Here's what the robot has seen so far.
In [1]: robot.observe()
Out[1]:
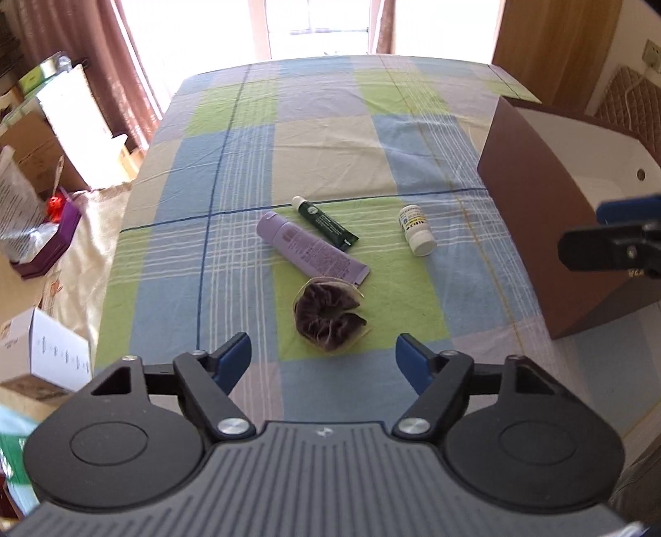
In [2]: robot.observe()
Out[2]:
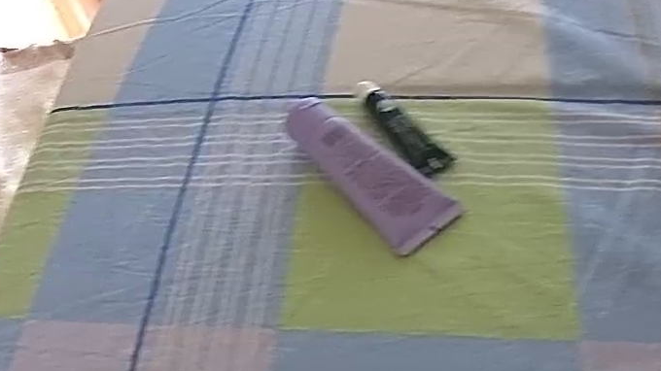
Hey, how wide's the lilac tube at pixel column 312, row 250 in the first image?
That'd be about 1.4 inches.
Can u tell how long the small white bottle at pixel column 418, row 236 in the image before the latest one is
2.1 inches, roughly.
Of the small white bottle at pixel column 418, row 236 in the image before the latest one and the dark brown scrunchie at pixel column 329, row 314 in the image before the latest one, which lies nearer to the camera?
The dark brown scrunchie, it seems.
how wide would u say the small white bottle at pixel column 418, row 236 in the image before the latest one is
My estimate is 1.1 inches.
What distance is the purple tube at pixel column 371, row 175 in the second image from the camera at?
Approximately 15.3 inches.
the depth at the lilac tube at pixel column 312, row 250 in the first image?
About 11.0 inches.
